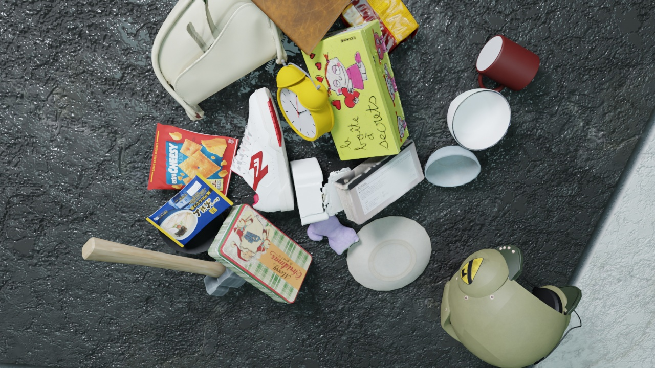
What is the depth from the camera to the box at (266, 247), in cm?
91.5
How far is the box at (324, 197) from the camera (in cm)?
89.5
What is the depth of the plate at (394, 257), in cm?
101.8
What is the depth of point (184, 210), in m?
0.85
